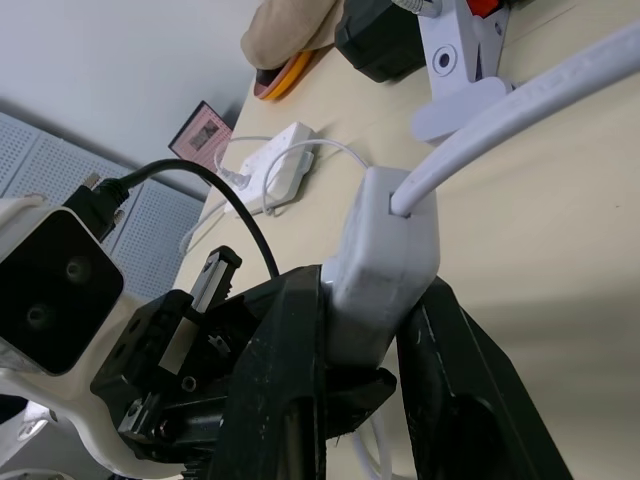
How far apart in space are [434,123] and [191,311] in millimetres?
201

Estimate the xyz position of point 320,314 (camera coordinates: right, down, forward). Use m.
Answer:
(0.001, 0.013, 0.069)

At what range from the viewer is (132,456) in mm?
131

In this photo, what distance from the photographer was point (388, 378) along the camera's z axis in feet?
0.278

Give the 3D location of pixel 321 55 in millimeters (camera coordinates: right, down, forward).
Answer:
(9, -248, 529)

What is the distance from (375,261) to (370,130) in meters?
0.307

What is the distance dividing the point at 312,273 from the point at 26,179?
1.203m

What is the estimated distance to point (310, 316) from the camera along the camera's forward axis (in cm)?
6.8

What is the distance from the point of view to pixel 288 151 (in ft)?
1.346

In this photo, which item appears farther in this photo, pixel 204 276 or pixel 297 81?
pixel 297 81

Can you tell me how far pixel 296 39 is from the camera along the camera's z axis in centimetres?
52.6

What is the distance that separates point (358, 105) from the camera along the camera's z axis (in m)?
0.390

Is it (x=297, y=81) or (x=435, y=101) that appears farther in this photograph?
(x=297, y=81)

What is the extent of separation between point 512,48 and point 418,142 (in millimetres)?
82

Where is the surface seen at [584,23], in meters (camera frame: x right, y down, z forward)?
(0.147, -0.118, 0.212)

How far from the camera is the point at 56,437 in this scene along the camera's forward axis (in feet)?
0.549

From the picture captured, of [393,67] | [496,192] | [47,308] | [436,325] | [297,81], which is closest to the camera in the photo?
[436,325]

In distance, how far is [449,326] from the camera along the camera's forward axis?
0.067 m

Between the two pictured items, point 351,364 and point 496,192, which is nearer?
point 351,364

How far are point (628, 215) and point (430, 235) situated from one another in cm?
13.9

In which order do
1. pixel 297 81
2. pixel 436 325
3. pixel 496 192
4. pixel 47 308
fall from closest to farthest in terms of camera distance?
pixel 436 325
pixel 47 308
pixel 496 192
pixel 297 81

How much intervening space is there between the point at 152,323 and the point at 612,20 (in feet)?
0.847

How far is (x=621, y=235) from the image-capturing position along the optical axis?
158mm
